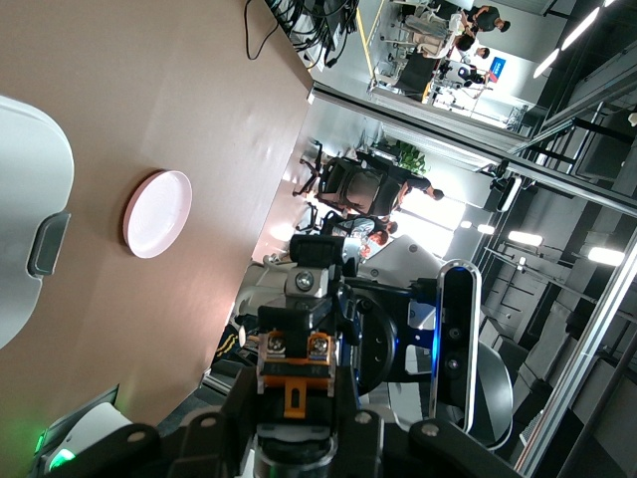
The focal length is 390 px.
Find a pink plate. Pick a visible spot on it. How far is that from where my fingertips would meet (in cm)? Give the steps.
Where the fingertips would meet: pixel (297, 388), depth ≈ 16.4 cm
Pink plate: pixel (157, 209), depth ≈ 77.8 cm
Forward = object depth - fingertip depth = 77.8 - 16.4 = 61.4 cm
Right of the fingertips ≈ -32.2 cm
Down from the fingertips ≈ -13.0 cm
Straight-line distance = √(forward² + right² + down²) = √(61.4² + (-32.2)² + (-13.0)²) = 70.5 cm
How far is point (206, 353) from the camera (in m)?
1.444
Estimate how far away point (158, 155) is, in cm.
72.7
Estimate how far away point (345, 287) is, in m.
0.198
